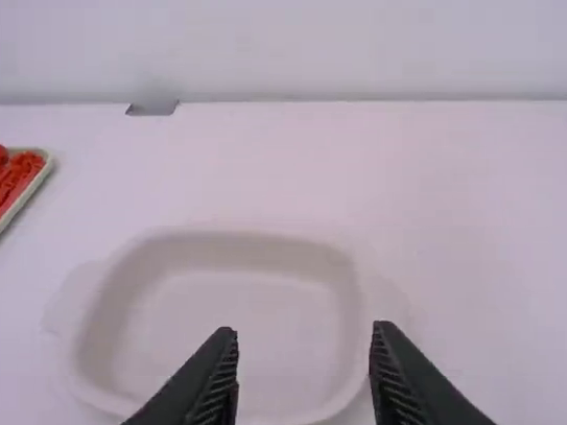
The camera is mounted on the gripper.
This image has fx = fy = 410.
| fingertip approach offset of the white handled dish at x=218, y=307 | 7 in. |
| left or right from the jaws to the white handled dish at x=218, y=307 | Left. |
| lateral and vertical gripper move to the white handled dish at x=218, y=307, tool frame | Left: 3 in and down: 6 in. |
